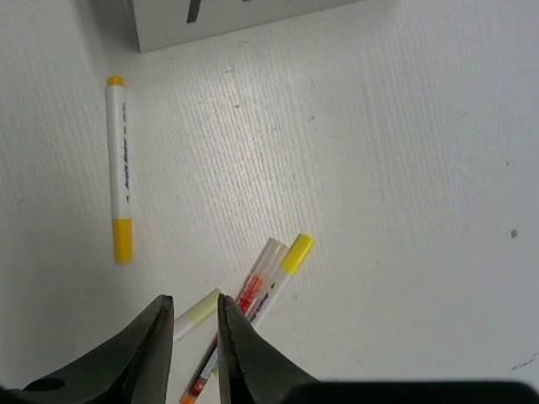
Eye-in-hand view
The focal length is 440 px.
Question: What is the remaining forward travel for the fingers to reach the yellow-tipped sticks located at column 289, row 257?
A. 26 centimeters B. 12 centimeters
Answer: B

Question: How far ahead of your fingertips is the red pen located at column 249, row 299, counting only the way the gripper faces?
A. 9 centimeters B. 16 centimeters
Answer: A

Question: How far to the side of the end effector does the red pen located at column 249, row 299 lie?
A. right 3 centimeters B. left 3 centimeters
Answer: A

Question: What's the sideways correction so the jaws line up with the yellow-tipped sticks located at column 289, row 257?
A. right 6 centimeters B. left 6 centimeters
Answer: A

